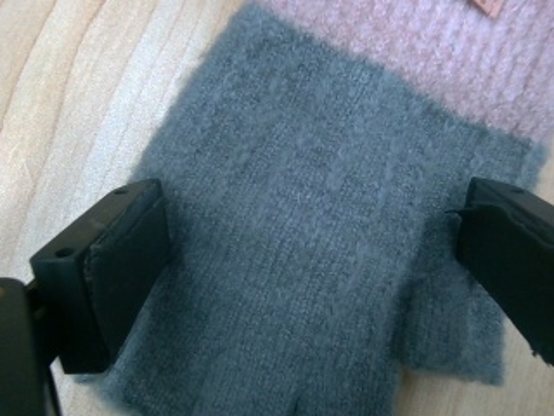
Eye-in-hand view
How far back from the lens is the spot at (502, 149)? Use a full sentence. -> The camera sees the spot at (502, 149) at a depth of 10.3 centimeters.
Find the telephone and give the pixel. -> This photo doesn't show any telephone.
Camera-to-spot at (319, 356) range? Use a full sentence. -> Looking through the camera, the spot at (319, 356) is about 9.4 centimeters away.
